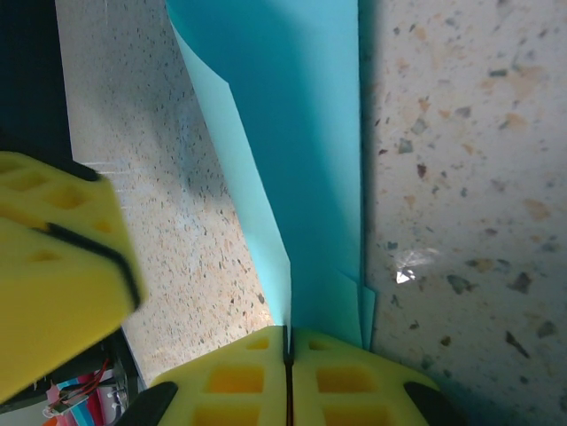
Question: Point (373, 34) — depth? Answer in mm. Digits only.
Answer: 68

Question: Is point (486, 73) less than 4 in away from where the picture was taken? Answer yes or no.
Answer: Yes

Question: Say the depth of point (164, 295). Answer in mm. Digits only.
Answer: 216

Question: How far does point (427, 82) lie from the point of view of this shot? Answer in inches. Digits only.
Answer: 2.4

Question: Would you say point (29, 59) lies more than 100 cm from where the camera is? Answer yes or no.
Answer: No

